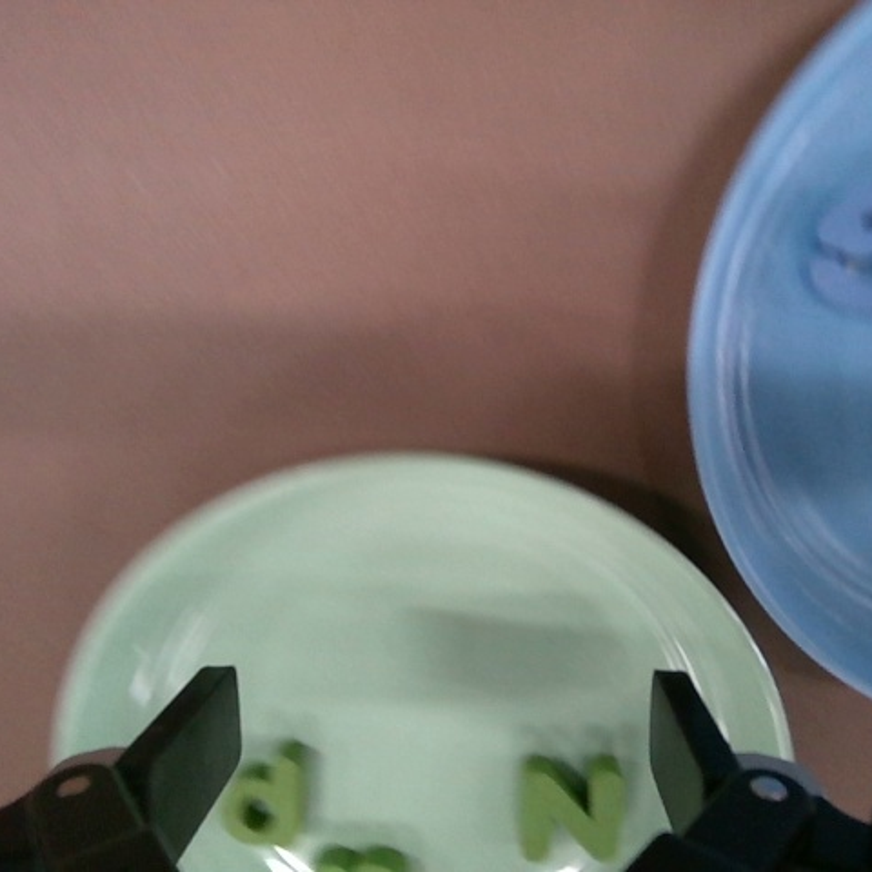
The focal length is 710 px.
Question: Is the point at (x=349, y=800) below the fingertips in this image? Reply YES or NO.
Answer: YES

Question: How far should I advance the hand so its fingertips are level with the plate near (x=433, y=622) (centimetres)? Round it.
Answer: 4

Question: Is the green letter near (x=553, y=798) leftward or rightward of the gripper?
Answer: right

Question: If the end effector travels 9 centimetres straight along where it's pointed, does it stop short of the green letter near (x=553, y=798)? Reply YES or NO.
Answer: NO

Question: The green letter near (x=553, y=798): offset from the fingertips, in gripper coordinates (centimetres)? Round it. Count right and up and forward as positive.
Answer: (3, -4, 4)

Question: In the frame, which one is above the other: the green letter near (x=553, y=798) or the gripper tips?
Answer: the gripper tips

